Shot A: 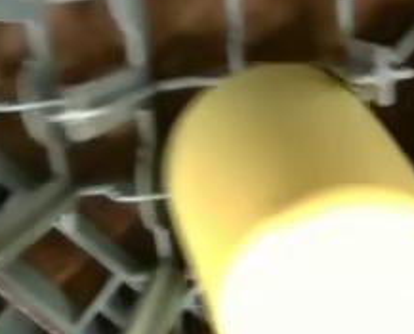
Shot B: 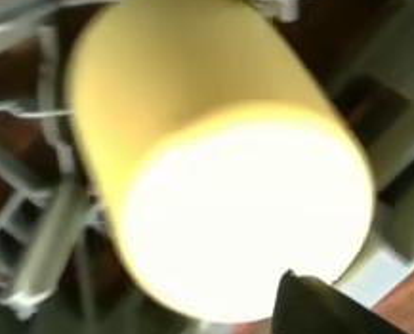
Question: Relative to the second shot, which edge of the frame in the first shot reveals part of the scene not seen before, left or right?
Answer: Left

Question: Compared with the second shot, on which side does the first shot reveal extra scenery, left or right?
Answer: Left

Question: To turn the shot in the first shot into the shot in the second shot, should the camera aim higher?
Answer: No

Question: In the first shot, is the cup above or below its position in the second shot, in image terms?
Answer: Below

